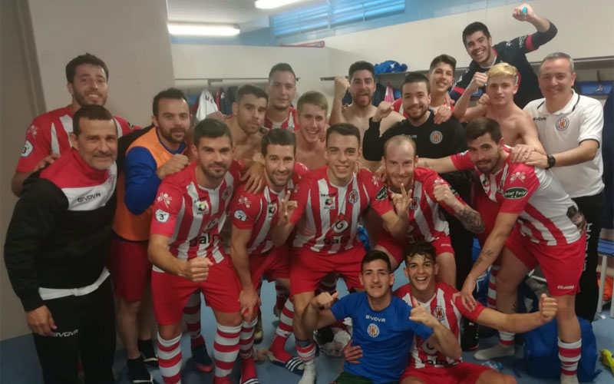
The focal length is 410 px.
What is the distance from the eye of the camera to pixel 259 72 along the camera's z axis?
6539mm

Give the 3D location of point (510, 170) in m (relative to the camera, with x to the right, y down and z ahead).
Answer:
(1.13, -0.12, 2.29)

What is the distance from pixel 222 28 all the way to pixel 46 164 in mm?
8446

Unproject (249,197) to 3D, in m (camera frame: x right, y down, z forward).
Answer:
(-0.33, 0.03, 2.33)

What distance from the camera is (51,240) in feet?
6.91

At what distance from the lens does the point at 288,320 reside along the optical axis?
2.70 meters

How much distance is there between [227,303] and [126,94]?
5.23 ft

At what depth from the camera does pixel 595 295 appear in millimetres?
2633

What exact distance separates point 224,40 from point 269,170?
372 inches

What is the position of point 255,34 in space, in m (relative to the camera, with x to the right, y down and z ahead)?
(-1.22, -3.78, 9.90)

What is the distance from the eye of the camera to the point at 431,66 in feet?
10.4

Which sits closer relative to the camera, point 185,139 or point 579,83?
point 185,139

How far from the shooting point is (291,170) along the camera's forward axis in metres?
2.39

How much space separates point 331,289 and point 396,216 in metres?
0.75

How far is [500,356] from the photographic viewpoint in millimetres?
2756

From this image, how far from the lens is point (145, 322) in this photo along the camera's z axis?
110 inches

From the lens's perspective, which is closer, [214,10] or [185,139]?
[185,139]

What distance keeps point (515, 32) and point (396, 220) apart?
118 inches

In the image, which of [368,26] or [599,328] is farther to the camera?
[368,26]

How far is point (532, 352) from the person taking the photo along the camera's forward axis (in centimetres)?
253

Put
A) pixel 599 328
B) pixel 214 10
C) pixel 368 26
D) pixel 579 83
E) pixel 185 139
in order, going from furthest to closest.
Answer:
pixel 214 10 → pixel 368 26 → pixel 579 83 → pixel 599 328 → pixel 185 139

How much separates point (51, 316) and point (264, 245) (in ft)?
3.89

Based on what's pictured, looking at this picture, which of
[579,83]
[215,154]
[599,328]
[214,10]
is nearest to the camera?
[215,154]
